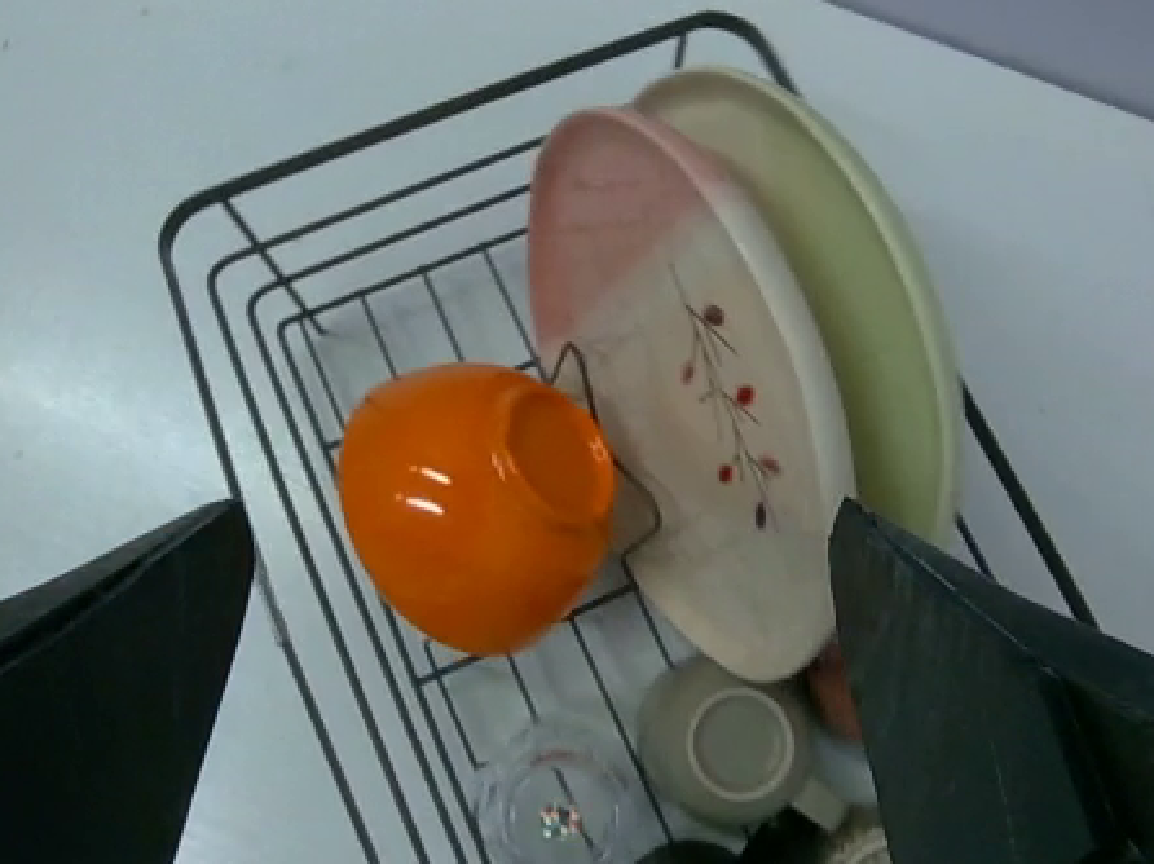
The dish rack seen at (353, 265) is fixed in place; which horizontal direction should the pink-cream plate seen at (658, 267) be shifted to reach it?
left
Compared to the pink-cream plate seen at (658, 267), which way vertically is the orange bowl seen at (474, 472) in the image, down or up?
down
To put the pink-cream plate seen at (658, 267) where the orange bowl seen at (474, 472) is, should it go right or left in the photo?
left
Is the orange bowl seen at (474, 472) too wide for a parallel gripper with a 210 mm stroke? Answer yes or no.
no
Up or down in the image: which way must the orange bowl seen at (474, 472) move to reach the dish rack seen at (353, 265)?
up
